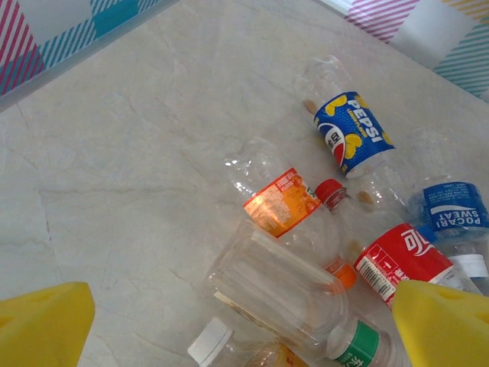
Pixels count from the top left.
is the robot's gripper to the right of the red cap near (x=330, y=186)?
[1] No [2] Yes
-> [1] No
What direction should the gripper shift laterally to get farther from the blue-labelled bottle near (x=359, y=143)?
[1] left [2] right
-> [1] left
